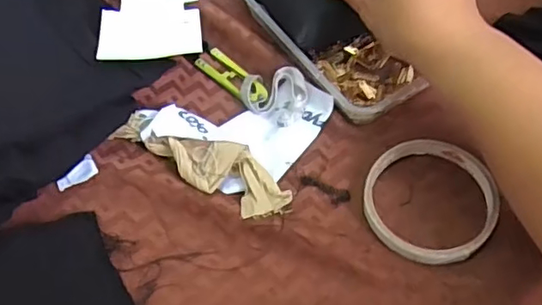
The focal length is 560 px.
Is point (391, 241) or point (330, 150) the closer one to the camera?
point (391, 241)

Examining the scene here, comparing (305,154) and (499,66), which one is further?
(305,154)

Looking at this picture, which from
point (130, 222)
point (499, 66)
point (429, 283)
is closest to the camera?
point (499, 66)

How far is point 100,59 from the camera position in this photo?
398mm

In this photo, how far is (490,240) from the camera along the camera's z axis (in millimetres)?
356

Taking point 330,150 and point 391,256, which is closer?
point 391,256

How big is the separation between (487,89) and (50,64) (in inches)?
11.23

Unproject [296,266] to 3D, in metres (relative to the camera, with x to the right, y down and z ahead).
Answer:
(0.016, 0.073, 0.356)

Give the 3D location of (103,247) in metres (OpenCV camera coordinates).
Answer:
(-0.111, 0.063, 0.367)

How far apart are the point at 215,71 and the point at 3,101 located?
0.497 feet

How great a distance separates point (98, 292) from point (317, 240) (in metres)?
0.14

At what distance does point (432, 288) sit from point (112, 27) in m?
0.29

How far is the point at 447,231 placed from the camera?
359 millimetres

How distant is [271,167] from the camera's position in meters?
0.39

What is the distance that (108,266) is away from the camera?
0.36 m

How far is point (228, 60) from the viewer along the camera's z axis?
1.447 feet

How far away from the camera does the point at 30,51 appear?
1.278 ft

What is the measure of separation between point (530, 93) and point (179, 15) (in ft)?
0.86

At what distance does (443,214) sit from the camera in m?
0.37

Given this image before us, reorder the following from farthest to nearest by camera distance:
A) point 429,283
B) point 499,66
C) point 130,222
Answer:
point 130,222
point 429,283
point 499,66

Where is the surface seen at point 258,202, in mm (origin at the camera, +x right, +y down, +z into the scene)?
(-8, 33, 367)

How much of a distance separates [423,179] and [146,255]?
195mm

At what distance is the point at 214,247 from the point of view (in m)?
0.37
